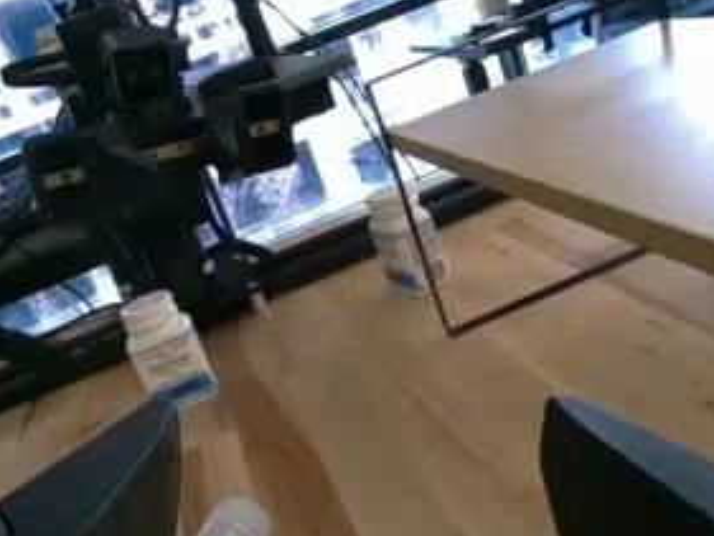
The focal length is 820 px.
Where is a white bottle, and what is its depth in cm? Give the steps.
Pixel: (163, 341)
Endpoints: (142, 296), (189, 406)
Size in the image = sqrt((189 - 142)**2 + (406 - 296)**2) = 120 px
Physical size ~ 8.9 cm
Depth = focal length * physical size / size in the image = 820 * 8.9 / 120 = 60.8 cm
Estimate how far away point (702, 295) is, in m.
0.496
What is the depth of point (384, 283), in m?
0.700
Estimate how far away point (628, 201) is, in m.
0.272
